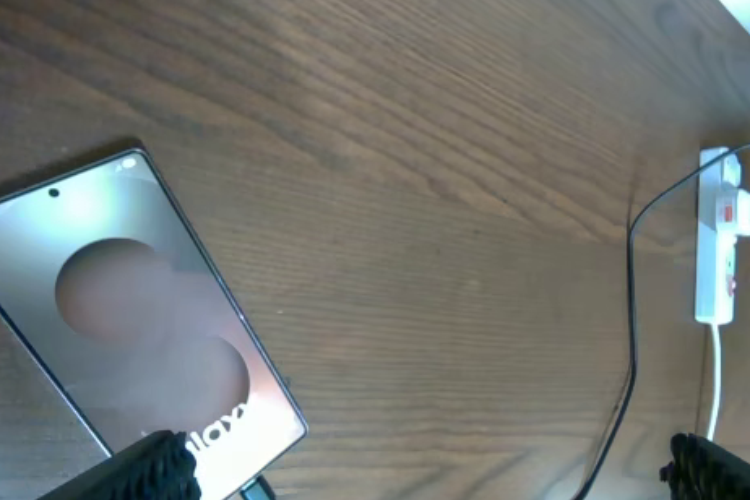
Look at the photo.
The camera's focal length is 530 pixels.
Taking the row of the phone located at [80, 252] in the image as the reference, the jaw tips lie below it.
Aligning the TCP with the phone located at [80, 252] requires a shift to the left.
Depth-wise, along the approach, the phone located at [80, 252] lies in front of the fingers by 13 cm.
